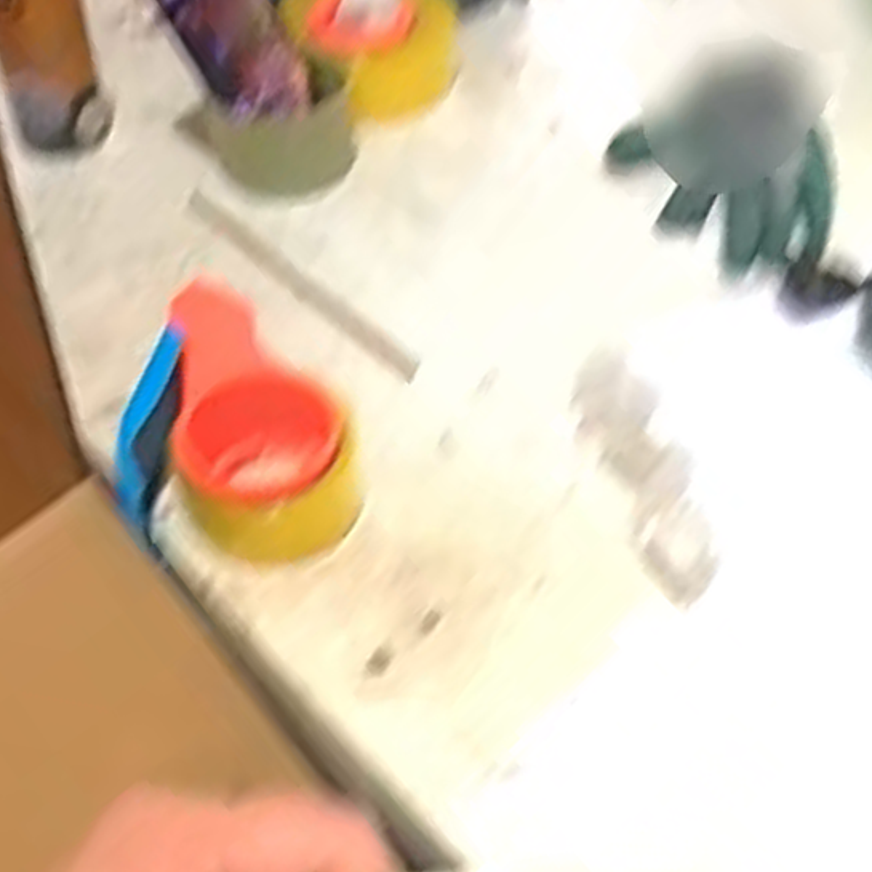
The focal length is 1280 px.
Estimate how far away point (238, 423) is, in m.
0.629
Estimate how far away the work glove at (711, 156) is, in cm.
84.1
